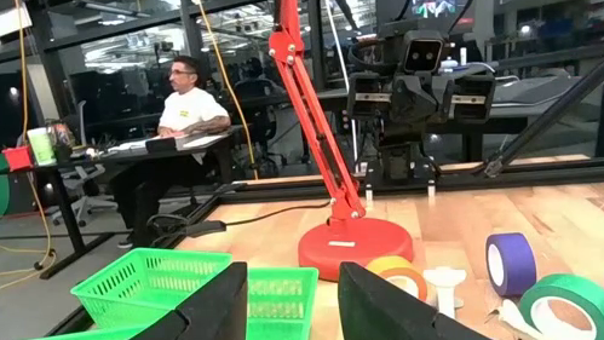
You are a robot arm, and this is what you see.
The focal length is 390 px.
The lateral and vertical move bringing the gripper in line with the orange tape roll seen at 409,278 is 0.14 m right and 0.14 m down.
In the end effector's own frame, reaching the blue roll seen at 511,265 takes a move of 0.24 m right, 0.12 m down and 0.24 m forward.
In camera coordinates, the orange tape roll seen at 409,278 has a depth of 0.38 m.
